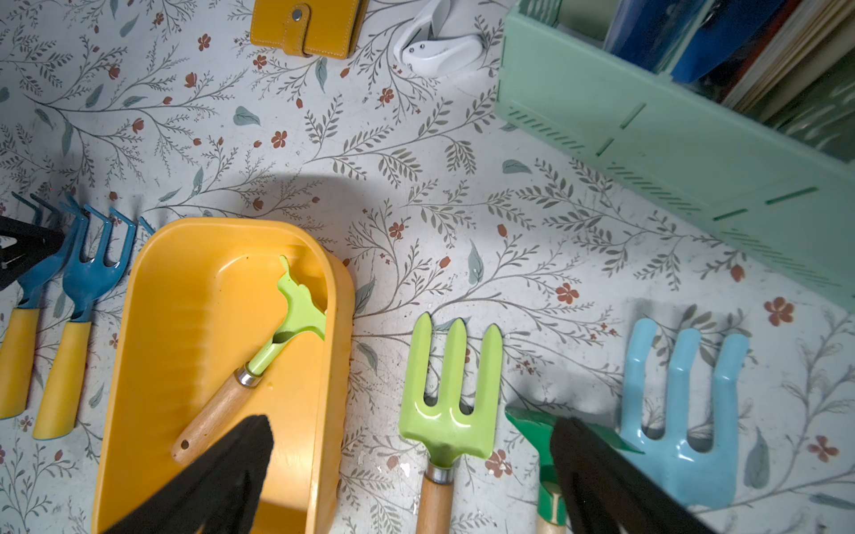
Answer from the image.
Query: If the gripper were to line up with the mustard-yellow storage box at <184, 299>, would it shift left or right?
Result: Left.
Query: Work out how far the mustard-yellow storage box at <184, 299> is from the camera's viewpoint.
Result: About 10.1 in.
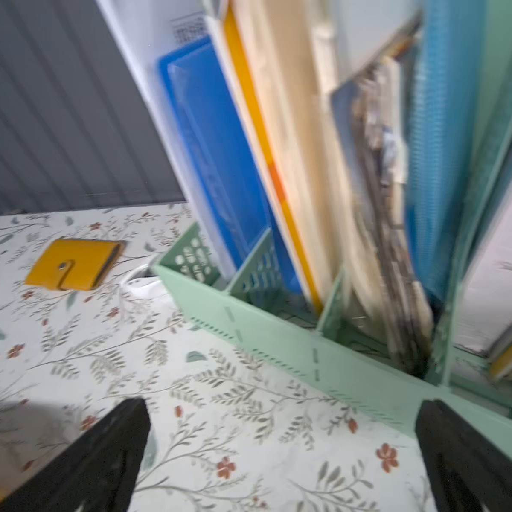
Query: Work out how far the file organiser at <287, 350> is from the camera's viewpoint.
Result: About 9.4 in.
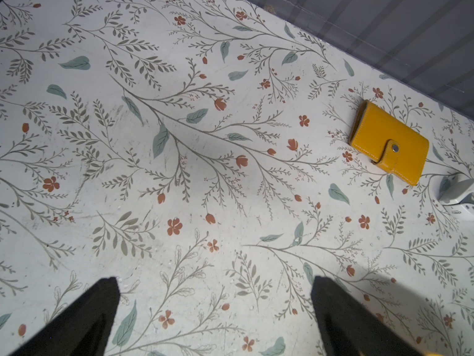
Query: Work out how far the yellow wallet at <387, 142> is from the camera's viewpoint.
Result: About 11.0 in.
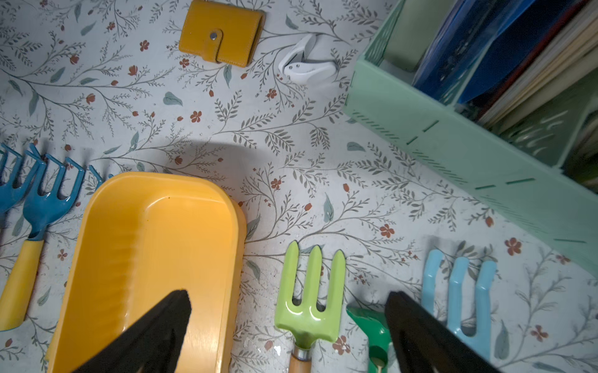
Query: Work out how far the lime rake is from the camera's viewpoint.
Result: About 9.2 in.
